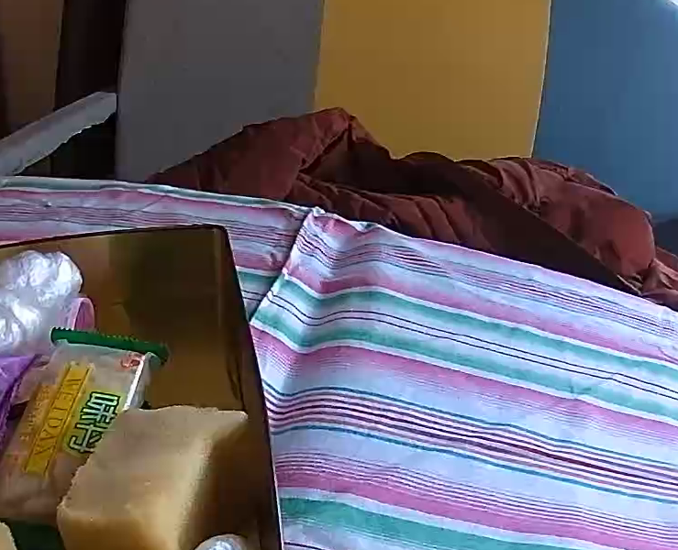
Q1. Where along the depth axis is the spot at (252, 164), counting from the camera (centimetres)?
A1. 60.3

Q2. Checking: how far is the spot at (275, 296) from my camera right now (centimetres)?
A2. 37.0

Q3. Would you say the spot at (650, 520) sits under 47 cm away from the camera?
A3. yes

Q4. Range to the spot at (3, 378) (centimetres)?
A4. 21.5

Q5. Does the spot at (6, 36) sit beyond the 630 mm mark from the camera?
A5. yes

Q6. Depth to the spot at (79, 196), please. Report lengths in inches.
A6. 19.8

